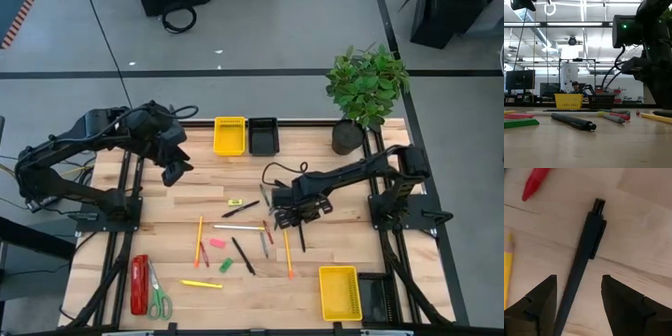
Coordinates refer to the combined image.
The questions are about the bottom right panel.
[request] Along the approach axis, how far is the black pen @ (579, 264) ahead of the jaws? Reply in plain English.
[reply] To be level with the black pen @ (579, 264), the gripper must still advance 1.6 cm.
